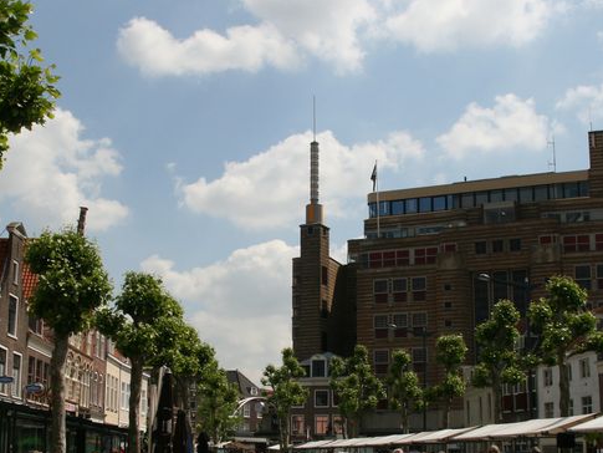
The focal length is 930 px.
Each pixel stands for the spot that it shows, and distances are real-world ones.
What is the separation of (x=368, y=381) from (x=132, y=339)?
45261 millimetres

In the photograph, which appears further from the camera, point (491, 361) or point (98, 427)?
point (491, 361)

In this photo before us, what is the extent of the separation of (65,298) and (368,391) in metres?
55.7

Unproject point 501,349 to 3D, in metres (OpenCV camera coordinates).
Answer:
(9.93, 6.10, 46.48)

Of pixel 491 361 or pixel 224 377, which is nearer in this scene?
pixel 491 361

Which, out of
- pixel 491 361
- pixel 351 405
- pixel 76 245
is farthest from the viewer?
pixel 351 405

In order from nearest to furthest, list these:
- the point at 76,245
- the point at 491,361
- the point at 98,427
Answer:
the point at 76,245
the point at 98,427
the point at 491,361

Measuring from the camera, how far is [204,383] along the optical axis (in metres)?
65.9

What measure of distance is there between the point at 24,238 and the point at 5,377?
8.86m

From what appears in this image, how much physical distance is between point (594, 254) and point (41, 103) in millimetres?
73759

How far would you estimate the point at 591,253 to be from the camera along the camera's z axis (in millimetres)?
80716

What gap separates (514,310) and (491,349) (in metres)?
2.28

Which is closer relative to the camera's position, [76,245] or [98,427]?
[76,245]

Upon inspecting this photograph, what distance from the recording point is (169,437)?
30.2 m

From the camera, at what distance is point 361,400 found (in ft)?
251

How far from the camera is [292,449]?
2815 inches

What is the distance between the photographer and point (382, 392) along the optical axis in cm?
7860

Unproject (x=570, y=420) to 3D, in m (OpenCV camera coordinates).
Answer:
(6.77, 4.89, 23.57)

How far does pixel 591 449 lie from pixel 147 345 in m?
26.5

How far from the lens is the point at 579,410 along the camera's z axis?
53.9 metres

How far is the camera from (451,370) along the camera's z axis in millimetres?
60647

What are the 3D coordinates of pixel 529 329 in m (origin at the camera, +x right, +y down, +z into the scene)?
(17.63, 7.99, 72.75)

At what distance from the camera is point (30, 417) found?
28431 mm
